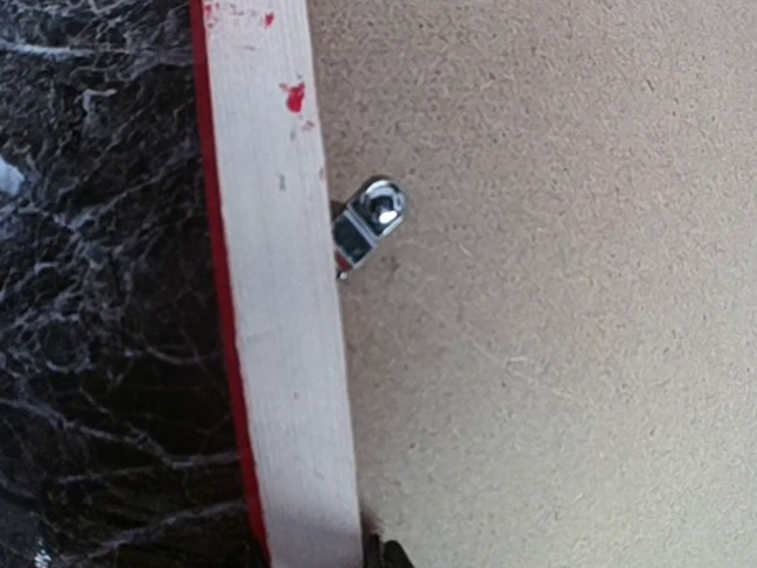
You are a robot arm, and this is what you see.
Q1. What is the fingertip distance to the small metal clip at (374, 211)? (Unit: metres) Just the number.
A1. 0.064

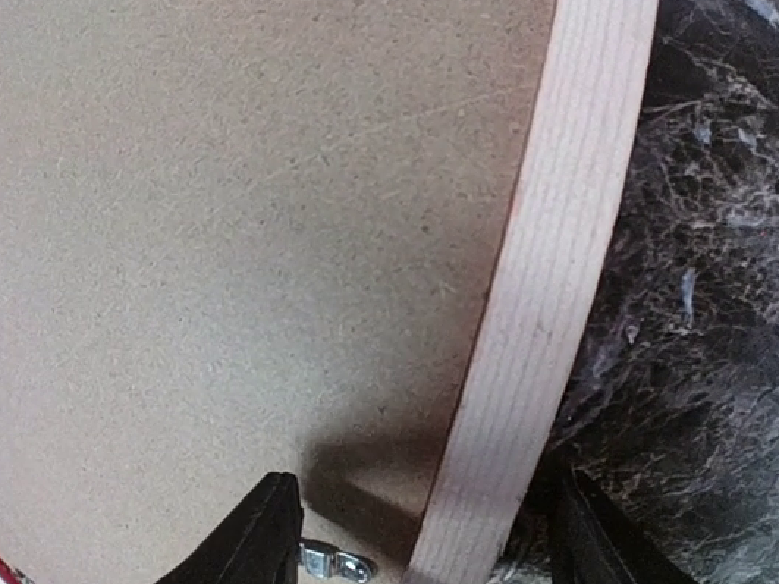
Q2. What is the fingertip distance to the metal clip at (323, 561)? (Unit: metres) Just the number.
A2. 0.036

